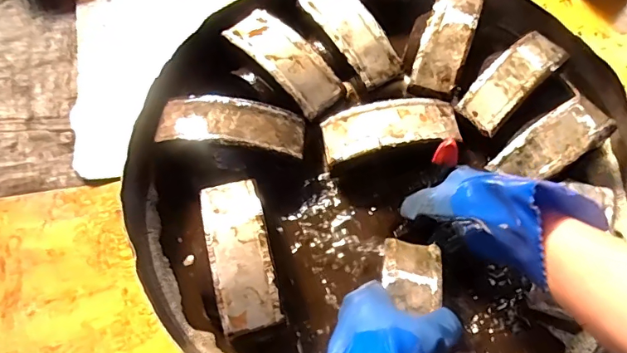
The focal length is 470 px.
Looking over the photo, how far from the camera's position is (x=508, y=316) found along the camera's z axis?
48.9cm

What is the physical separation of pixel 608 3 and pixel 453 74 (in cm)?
81.5

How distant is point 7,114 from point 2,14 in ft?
0.996

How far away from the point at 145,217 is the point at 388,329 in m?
0.320

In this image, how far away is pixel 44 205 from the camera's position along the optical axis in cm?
97.3

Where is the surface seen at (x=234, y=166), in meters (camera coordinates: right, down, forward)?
(-0.088, -0.011, 0.543)

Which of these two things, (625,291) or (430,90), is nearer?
(625,291)

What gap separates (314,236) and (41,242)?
0.665m

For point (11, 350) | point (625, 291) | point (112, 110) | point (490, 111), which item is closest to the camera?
point (625, 291)

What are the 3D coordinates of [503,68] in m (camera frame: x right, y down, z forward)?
(0.229, -0.129, 0.548)

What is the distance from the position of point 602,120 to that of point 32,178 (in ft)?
3.361

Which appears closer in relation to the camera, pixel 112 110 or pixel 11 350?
pixel 11 350

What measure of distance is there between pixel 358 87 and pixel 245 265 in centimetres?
26.2

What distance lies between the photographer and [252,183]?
1.698 feet

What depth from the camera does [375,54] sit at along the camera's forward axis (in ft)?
1.893

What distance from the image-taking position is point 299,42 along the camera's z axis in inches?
22.64

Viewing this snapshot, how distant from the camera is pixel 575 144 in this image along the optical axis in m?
0.500

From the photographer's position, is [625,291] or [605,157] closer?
[625,291]

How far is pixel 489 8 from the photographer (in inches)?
24.67

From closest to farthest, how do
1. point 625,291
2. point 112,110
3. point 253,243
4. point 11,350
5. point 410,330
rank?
point 625,291, point 410,330, point 253,243, point 11,350, point 112,110

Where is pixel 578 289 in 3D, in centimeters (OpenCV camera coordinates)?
(19.6, 8.3, 32.8)

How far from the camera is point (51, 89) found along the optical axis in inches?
42.93

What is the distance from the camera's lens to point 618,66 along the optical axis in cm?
98.3
